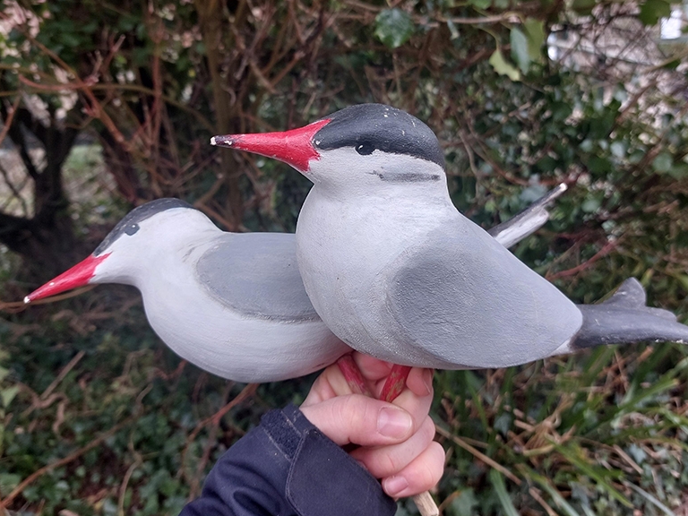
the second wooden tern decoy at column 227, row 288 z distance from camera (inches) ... 12
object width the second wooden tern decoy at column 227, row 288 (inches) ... 3
